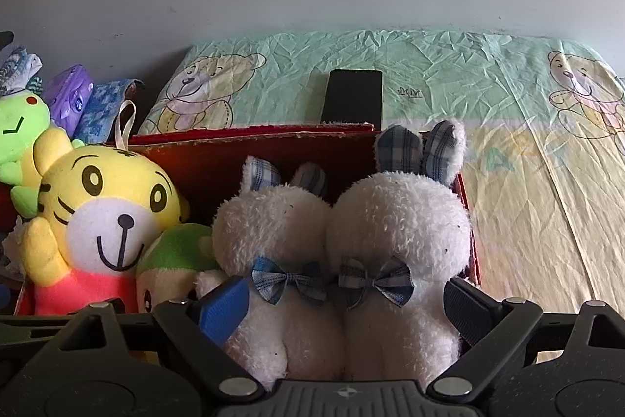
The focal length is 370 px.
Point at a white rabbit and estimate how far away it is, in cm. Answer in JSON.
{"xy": [398, 219], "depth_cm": 16.6}
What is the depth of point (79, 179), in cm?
18.7
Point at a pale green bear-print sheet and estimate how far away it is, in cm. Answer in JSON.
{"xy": [578, 212], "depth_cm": 34.6}
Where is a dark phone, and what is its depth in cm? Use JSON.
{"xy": [352, 99], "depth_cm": 45.3}
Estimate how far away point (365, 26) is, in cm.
58.8
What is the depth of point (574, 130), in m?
0.422
